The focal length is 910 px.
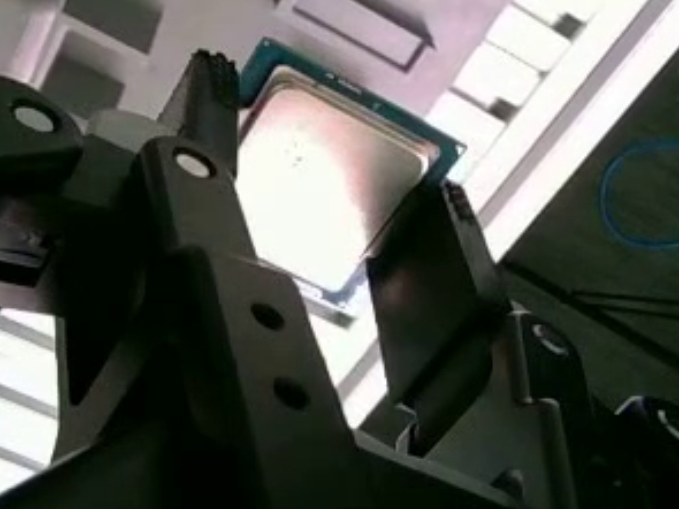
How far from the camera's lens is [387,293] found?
0.158 metres

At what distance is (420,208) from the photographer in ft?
0.527

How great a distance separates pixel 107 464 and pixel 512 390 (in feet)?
0.180

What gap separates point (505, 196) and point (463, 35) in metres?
0.079

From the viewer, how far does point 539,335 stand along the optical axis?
0.125 meters

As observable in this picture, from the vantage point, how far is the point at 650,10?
345mm

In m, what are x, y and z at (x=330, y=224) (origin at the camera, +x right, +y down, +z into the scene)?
(-0.002, -0.005, 0.162)

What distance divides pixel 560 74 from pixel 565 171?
0.043 metres

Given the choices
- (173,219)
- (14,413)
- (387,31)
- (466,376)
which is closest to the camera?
(173,219)

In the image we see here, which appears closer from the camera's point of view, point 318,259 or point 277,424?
point 277,424

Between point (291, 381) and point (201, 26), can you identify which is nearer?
point (291, 381)

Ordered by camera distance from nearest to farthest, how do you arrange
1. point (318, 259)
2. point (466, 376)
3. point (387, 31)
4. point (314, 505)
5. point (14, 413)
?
1. point (314, 505)
2. point (466, 376)
3. point (318, 259)
4. point (387, 31)
5. point (14, 413)

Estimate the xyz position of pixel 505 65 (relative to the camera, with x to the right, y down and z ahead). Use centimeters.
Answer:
(6.3, -7.3, 35.4)

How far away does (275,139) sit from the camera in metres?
0.155

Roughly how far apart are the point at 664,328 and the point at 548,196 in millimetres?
1151

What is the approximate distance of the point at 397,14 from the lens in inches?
13.06

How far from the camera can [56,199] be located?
10.4 cm

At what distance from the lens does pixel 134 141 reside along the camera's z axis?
0.120 metres

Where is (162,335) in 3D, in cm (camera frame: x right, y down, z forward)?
(-1.8, 0.8, 9.2)

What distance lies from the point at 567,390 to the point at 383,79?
0.818 ft

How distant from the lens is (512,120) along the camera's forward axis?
368mm

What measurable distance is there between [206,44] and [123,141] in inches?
8.85
